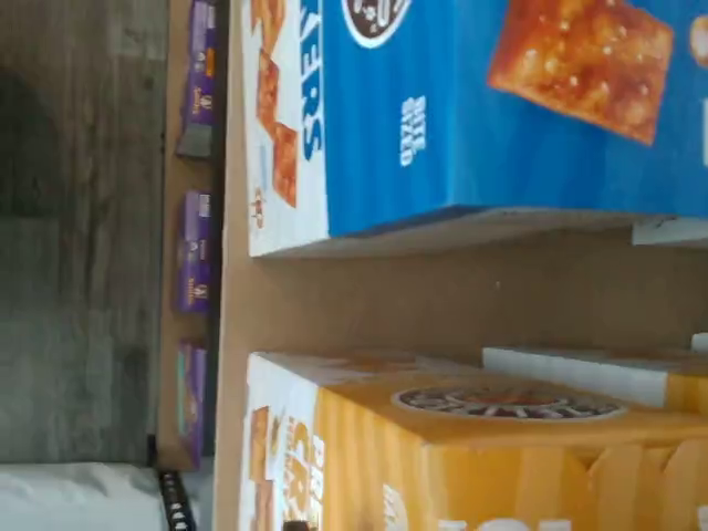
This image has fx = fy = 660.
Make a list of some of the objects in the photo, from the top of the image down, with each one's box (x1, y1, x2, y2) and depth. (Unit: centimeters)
blue cracker box: [241, 0, 708, 256], 16.1 cm
purple box: [177, 0, 216, 158], 85.1 cm
purple box: [177, 190, 210, 313], 75.1 cm
purple box: [177, 341, 207, 469], 79.3 cm
yellow cracker box: [482, 347, 708, 415], 22.8 cm

